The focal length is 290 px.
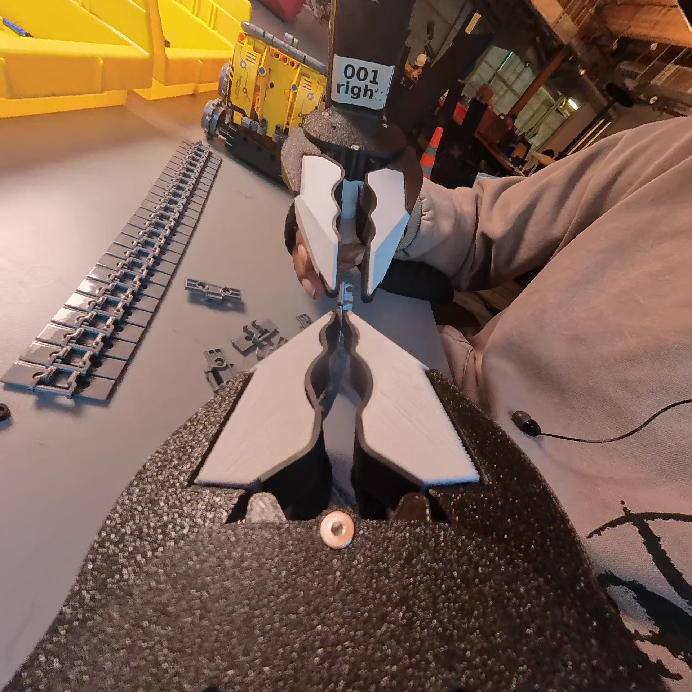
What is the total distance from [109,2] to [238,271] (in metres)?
0.25

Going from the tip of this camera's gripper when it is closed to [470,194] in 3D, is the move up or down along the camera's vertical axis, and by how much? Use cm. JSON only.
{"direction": "up", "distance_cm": 18.2}

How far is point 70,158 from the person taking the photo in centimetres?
21.6

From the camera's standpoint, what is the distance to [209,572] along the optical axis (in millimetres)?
47

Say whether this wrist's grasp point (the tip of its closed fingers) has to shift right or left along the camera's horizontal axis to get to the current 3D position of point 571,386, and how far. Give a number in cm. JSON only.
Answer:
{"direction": "right", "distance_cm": 17.5}

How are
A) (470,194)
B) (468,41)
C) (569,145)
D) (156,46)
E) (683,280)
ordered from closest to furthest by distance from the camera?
(683,280) → (156,46) → (470,194) → (468,41) → (569,145)

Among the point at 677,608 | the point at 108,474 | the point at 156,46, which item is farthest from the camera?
the point at 156,46

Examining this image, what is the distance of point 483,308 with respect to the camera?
2.50m

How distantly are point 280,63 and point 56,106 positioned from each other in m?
0.20

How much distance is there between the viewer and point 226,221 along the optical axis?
0.881 ft

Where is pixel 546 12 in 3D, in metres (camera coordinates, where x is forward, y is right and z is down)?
(4.287, 2.957, -4.920)

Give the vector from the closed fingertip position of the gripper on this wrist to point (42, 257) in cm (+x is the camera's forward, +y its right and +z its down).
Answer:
(1.4, -17.4, -3.6)

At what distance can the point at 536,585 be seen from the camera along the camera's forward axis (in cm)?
4.6

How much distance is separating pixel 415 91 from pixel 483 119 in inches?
122.69

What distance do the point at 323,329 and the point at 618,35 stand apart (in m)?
7.22

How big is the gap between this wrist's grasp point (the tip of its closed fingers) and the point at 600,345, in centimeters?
20.2

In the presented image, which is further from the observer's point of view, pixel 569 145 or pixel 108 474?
pixel 569 145

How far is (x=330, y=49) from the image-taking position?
0.590 ft

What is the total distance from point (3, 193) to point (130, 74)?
0.17 meters

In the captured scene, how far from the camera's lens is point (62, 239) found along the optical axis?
0.585 ft

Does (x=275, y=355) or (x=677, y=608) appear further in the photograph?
(x=677, y=608)

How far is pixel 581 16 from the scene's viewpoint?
4286 millimetres

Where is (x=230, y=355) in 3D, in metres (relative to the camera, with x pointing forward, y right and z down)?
(0.193, -0.077, 0.006)

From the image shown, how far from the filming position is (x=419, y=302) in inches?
14.74

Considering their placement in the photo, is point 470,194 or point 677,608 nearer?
point 677,608

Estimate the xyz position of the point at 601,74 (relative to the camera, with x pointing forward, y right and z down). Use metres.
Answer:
(4.584, 4.037, -4.282)

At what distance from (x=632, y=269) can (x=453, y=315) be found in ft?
0.99
